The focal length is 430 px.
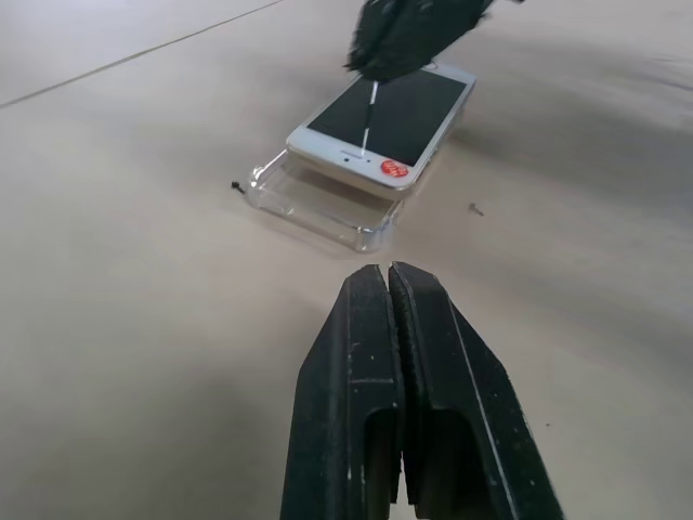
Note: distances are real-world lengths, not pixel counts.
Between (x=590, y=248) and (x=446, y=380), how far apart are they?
13.9 cm

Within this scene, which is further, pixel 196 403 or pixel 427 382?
pixel 196 403

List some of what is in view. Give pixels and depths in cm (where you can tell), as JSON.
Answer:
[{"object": "tabletop", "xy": [131, 326]}, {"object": "white smartphone", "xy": [380, 122], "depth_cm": 18.7}, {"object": "clear plastic phone case", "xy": [321, 205]}]

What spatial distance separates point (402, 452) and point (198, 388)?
0.070m

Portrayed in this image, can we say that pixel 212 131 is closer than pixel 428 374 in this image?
No

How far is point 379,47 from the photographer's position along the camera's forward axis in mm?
143

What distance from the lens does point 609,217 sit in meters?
0.184

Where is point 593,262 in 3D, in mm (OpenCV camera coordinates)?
(96, 1, 164)

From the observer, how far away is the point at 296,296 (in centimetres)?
14.2

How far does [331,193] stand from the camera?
0.588 ft

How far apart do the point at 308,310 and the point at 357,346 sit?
73 mm

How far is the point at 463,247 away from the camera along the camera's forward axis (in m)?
0.165

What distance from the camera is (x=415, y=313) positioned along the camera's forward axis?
0.237ft

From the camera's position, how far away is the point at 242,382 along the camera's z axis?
116 mm

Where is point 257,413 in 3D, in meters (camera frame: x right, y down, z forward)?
(-0.023, 0.039, 0.110)

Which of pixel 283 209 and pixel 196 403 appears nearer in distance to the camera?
pixel 196 403

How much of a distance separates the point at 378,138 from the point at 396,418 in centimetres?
14.1

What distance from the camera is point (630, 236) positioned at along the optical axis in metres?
0.177
